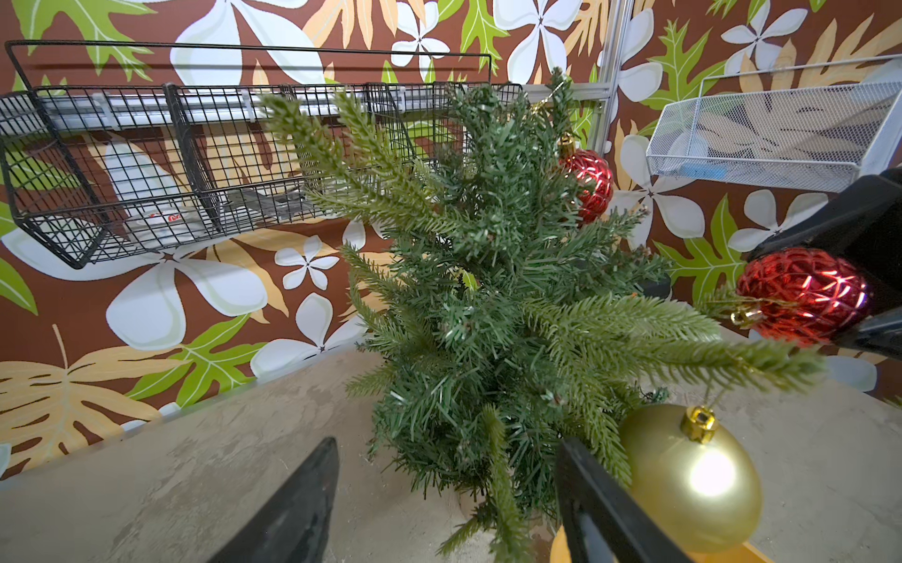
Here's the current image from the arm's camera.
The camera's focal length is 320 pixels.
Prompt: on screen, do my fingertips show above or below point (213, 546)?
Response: above

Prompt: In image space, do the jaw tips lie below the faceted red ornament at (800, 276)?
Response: yes

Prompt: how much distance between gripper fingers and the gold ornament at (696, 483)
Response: 11.0 cm

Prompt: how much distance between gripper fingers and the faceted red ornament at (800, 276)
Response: 21.5 cm

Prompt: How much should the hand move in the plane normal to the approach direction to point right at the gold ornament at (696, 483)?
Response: right: 10.1 cm, down: 4.0 cm

